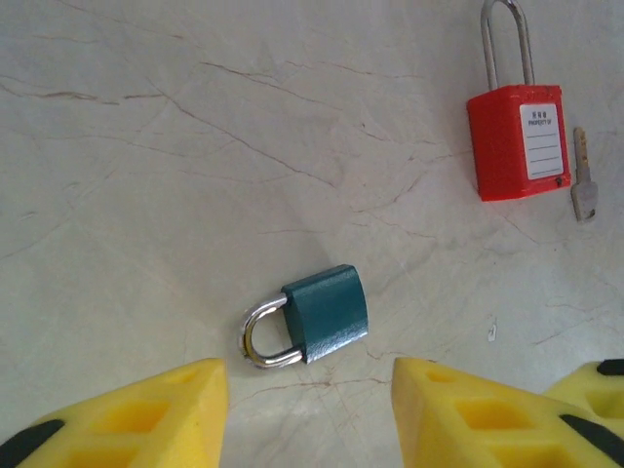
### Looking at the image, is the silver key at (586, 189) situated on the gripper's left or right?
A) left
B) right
B

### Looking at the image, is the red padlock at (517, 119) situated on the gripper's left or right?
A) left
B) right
B

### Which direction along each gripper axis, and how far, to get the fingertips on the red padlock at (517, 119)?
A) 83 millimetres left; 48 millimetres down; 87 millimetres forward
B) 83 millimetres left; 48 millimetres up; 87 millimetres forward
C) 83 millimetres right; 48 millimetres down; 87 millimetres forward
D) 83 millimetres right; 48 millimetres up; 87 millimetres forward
D

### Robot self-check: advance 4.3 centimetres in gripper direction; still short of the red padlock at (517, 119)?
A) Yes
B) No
A

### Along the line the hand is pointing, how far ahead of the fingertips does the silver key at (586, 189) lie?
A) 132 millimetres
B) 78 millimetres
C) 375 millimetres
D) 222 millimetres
A

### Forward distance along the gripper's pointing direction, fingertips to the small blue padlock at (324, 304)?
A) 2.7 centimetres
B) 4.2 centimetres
A

